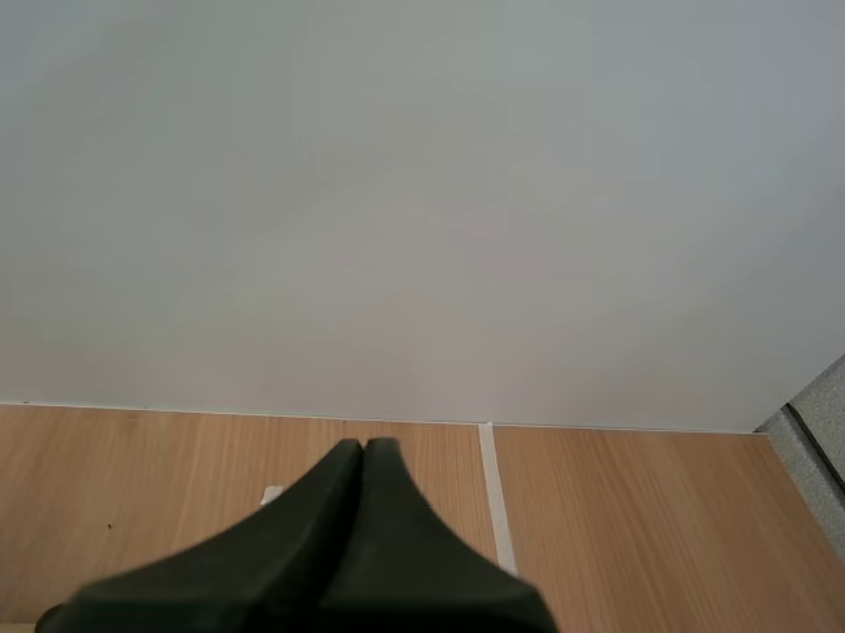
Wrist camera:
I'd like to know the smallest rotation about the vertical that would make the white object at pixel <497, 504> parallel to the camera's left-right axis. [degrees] 87°
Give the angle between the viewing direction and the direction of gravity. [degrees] 45°
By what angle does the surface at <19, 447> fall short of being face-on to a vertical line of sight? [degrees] 0°
